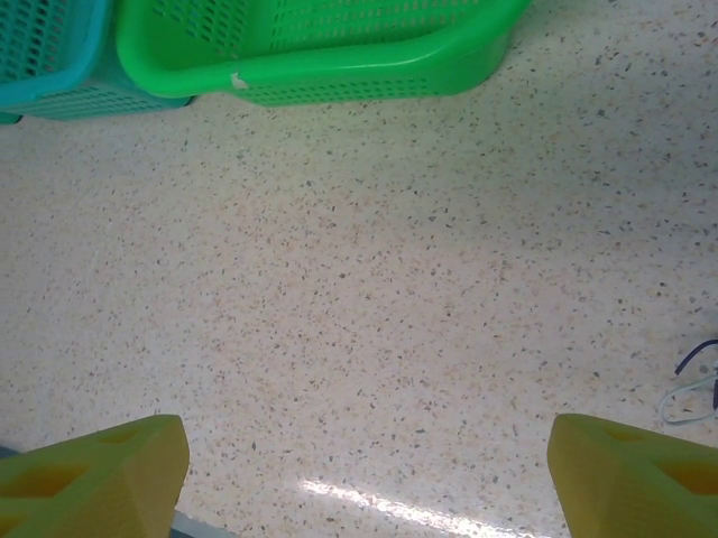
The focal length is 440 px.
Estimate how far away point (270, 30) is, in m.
0.34
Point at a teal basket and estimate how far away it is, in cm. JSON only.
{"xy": [43, 45], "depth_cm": 43.8}
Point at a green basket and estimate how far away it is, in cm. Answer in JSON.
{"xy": [210, 49], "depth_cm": 31.9}
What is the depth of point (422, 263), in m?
0.28
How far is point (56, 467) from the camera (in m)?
0.07
